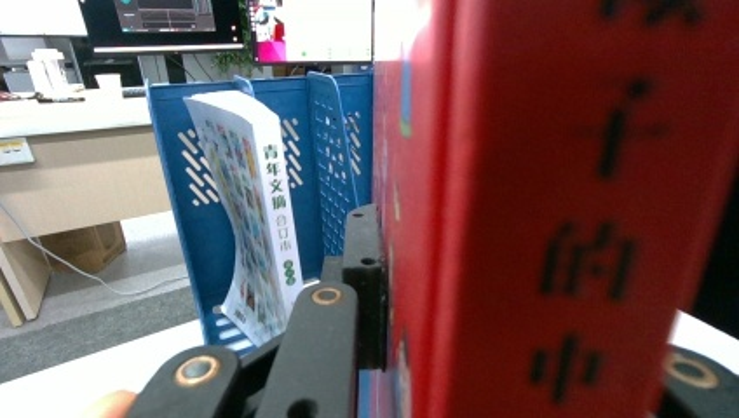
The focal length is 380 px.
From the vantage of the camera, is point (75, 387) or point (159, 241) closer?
point (75, 387)

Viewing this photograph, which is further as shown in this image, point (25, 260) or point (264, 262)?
point (25, 260)

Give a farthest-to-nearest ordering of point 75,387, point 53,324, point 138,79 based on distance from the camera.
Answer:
point 138,79 → point 53,324 → point 75,387

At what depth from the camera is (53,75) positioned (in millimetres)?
1355

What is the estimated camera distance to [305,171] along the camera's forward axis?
47.5 cm

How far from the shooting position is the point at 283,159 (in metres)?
0.240

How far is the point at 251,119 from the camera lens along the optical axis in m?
0.234

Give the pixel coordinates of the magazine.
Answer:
(253, 216)

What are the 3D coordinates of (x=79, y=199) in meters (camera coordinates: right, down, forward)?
(-1.016, -0.033, 1.319)

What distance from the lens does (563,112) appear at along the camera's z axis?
0.035m

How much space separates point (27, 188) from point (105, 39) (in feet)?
2.231

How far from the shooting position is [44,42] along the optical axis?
3339 millimetres

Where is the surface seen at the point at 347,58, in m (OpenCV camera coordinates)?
(-0.105, -0.807, 2.019)

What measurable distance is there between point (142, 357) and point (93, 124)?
116.5 centimetres

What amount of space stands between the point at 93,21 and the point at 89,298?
1099mm

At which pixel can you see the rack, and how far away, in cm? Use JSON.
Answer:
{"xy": [332, 148], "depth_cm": 42.0}

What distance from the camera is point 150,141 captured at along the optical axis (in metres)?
1.360

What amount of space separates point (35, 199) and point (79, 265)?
0.486m

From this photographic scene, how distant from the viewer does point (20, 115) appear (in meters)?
1.178
